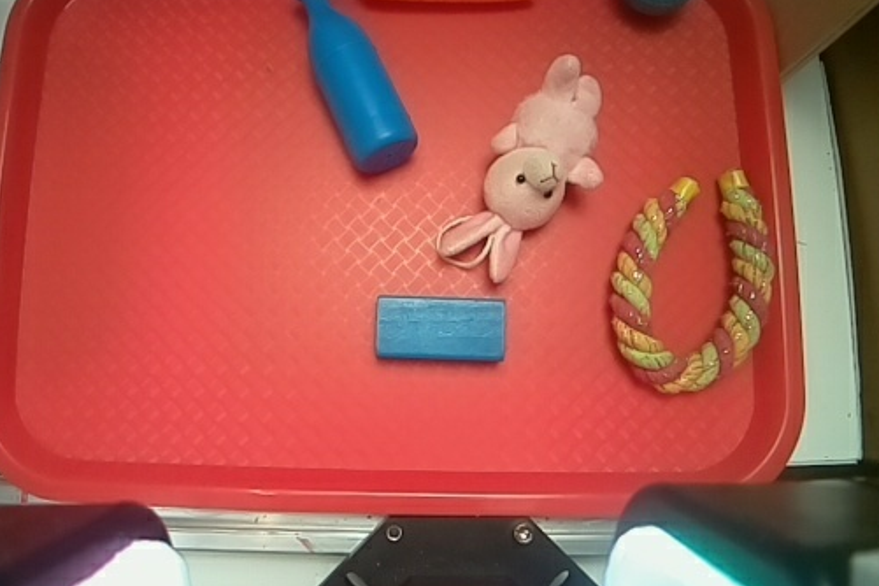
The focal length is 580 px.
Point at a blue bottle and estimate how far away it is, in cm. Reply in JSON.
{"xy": [358, 78], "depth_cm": 27.8}
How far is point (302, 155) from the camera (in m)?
0.303
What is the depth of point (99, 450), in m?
0.294
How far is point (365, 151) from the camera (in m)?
0.279
